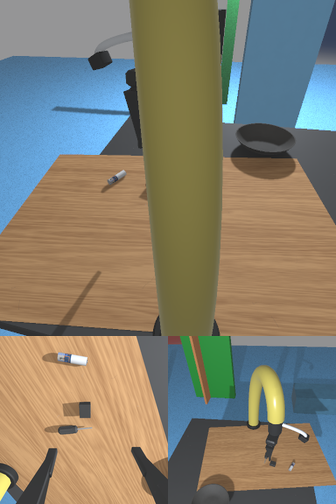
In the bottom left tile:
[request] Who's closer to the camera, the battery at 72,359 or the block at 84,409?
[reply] the battery
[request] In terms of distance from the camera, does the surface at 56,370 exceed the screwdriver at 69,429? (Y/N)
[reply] N
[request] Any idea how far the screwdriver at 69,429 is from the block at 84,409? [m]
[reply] about 0.056 m
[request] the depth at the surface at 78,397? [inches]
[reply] about 10.6 in
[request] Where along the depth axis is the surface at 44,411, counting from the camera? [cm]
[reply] about 28.7 cm
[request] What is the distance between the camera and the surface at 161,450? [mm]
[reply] about 318 mm
